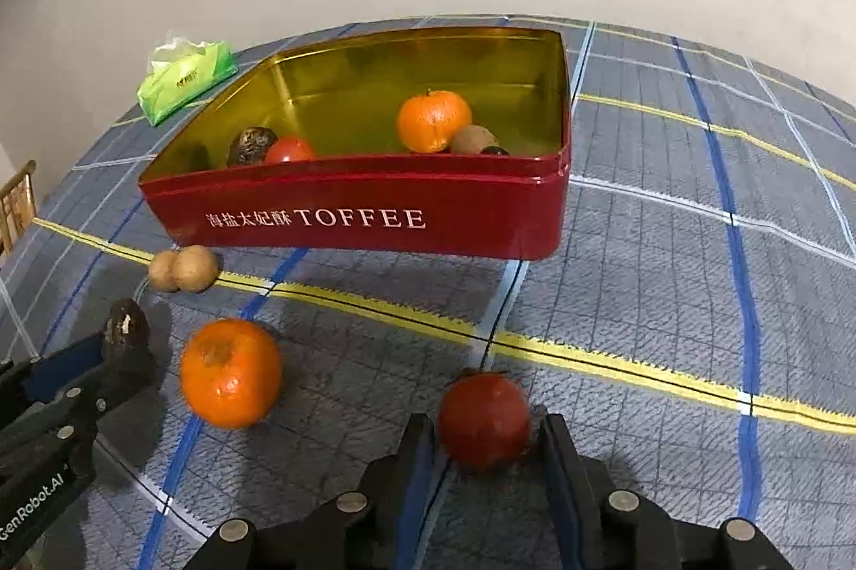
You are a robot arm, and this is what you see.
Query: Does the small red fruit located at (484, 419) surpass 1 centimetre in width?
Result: Yes.
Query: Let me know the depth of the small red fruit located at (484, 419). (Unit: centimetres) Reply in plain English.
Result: 10.9 centimetres from the camera.
